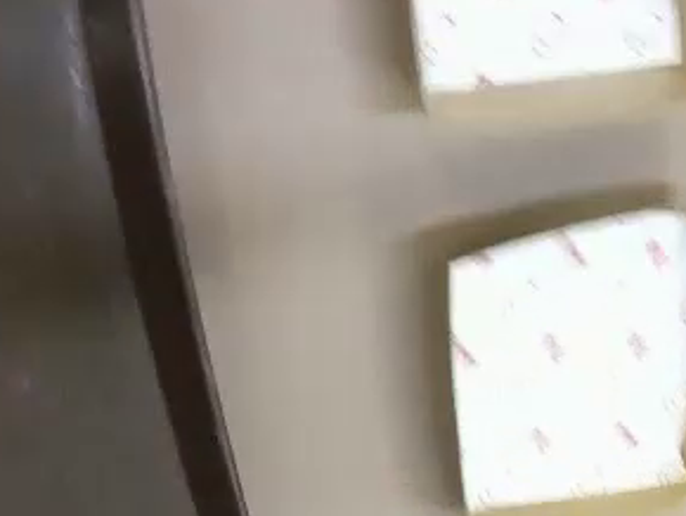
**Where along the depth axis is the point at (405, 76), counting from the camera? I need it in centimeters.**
Approximately 30.1 cm

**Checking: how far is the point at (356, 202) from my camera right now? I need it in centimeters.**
Approximately 31.0 cm

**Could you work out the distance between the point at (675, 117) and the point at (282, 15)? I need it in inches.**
Approximately 6.8 in

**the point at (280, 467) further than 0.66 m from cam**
No

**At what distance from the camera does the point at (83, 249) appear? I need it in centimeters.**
Approximately 28.0 cm

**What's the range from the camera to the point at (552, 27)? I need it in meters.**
Approximately 0.311 m

